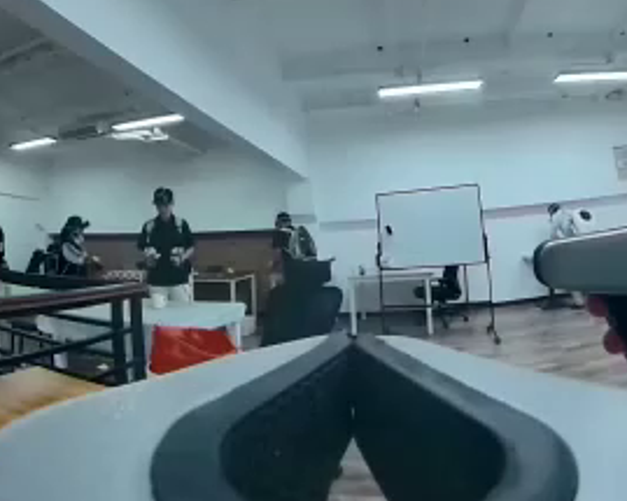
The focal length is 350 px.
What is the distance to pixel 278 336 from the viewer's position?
78.87 inches

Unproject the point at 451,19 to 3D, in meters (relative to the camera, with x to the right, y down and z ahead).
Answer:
(1.509, -2.487, 3.124)

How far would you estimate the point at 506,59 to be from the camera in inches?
140.61

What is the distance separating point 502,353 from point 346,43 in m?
3.812

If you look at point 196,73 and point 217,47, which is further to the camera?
point 217,47

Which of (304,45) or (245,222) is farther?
(245,222)

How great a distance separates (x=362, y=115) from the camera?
16.787 feet

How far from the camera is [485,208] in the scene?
15.942ft

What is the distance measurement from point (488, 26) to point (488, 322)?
12.200 feet

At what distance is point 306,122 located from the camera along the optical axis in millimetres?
5283

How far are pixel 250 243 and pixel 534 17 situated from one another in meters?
5.062

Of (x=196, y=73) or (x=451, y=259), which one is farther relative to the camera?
(x=451, y=259)

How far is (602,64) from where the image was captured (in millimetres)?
3415

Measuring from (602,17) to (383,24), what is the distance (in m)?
2.762

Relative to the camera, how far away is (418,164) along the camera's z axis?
5.006m

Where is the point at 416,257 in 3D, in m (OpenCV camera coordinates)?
(1.188, 0.105, 4.056)

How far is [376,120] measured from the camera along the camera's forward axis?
5078 millimetres

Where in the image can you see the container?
[189, 339]
